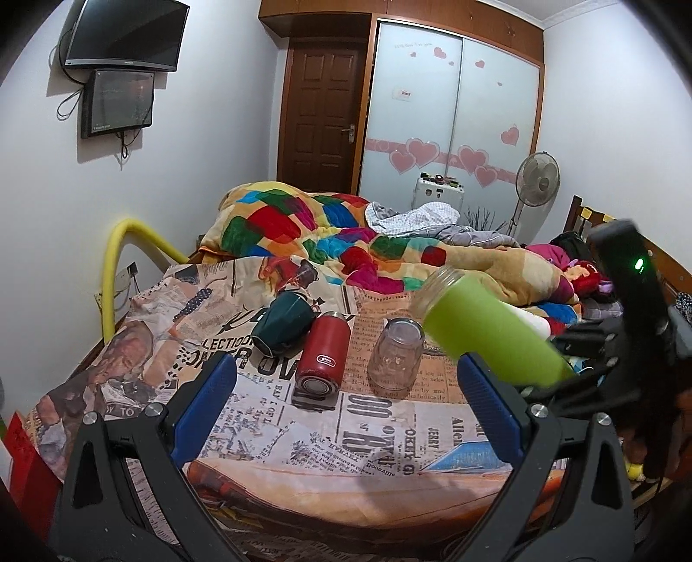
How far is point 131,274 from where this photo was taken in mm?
1042

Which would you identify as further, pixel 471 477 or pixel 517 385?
pixel 471 477

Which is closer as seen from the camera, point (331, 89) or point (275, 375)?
point (275, 375)

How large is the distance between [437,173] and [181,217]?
6.450 feet

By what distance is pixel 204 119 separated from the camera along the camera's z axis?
1371mm

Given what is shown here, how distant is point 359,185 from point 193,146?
136.7cm

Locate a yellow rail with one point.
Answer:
[110,272]

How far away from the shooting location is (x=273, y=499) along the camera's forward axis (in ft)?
0.665

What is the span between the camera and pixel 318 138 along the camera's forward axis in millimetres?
2544

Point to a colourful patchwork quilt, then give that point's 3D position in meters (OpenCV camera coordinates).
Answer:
[328,233], at (-0.067, -0.171, 0.996)

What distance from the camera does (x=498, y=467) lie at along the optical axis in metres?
0.234

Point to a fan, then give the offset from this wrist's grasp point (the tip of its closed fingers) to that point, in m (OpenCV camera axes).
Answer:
[536,182], offset (1.333, -0.710, 1.286)

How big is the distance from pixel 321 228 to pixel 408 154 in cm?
141.7

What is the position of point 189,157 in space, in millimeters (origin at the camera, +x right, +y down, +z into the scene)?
(-995, -771, 1349)

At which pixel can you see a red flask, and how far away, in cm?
(325,354), 32.3 cm

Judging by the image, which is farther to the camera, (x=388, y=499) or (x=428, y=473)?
(x=428, y=473)

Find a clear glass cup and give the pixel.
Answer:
(396, 359)

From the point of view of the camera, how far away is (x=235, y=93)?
1.616 metres

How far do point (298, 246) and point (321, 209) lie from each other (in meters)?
0.316

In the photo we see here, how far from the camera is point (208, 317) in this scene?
553 millimetres

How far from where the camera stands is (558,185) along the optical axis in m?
1.427

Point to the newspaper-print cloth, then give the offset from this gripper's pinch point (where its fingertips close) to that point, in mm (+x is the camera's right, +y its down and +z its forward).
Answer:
(302, 432), offset (-53, 152, 152)

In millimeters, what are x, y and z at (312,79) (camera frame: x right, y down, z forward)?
(-355, -2100, 2207)
